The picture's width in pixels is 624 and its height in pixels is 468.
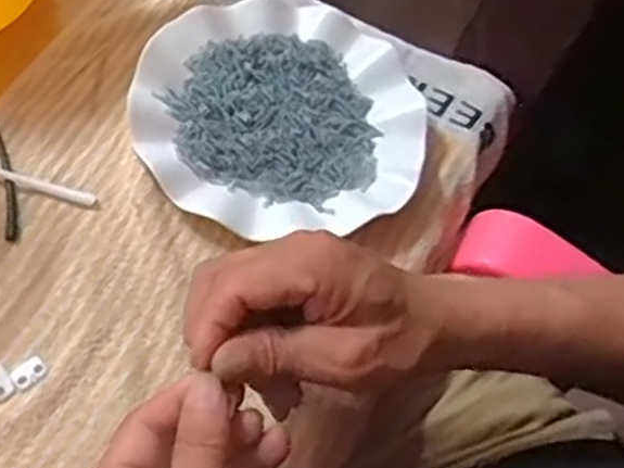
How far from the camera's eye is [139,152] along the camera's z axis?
1.629 feet

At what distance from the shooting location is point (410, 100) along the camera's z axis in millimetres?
546

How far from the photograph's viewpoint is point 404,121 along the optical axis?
0.539 meters

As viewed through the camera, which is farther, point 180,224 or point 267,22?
point 267,22

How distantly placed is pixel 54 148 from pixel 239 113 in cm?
12.1

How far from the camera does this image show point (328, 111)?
1.807ft

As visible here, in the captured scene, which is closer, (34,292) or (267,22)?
(34,292)

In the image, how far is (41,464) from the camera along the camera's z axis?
415 mm

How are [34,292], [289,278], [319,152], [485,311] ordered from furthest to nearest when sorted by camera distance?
[319,152] → [34,292] → [485,311] → [289,278]

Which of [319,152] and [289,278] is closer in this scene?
[289,278]

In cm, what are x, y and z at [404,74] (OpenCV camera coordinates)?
(6.0, -10.7, 56.2)

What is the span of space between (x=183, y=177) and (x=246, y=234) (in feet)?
0.170

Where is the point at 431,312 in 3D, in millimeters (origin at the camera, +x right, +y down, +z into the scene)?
(52, 35, 394)

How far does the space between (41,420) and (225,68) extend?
0.252 metres

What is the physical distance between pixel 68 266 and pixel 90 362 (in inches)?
2.34

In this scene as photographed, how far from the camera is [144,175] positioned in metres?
0.498

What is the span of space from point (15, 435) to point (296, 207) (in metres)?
0.208

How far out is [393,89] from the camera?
55.4 centimetres

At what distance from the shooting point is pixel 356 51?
1.878 feet

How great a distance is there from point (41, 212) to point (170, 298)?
9.5 cm

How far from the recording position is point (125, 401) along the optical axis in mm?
435

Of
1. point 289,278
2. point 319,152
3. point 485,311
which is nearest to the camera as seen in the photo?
point 289,278

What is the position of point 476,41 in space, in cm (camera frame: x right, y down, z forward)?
(25.8, -30.8, 135.8)
